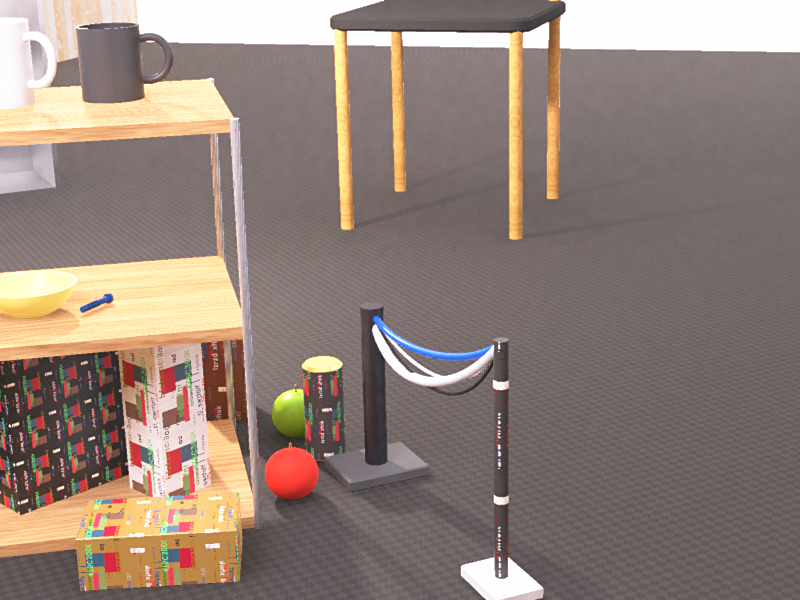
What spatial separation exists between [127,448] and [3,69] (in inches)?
18.99

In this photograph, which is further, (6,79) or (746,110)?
(746,110)

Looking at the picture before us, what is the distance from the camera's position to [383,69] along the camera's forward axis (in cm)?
543.1

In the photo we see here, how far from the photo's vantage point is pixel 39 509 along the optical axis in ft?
5.468

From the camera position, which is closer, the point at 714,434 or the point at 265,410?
the point at 714,434

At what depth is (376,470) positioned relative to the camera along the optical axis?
175.2cm

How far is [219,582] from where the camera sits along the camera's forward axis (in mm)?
1512

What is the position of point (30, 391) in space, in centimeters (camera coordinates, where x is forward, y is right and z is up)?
(162.7, -44.0, -10.9)

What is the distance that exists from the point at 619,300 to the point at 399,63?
1.048 meters

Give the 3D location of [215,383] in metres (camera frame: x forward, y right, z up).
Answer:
(1.935, -0.261, -0.118)

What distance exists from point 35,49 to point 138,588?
219.2cm

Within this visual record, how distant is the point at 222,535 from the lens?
1.495 metres

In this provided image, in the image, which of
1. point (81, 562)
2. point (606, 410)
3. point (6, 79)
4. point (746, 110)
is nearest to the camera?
point (81, 562)

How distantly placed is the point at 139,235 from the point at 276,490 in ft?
4.665

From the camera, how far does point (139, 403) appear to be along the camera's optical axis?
5.445 ft

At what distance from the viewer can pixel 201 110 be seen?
1.550 meters

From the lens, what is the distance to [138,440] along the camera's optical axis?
168.0cm
